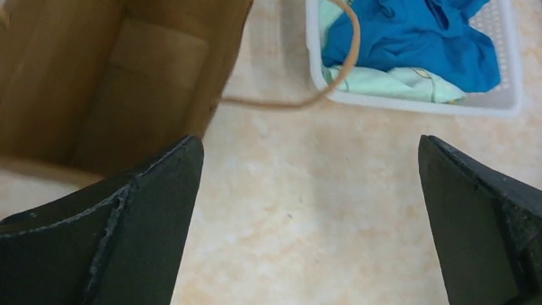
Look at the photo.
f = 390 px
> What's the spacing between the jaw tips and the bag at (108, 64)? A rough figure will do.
40 centimeters
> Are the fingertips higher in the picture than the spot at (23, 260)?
yes
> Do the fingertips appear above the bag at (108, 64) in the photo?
no
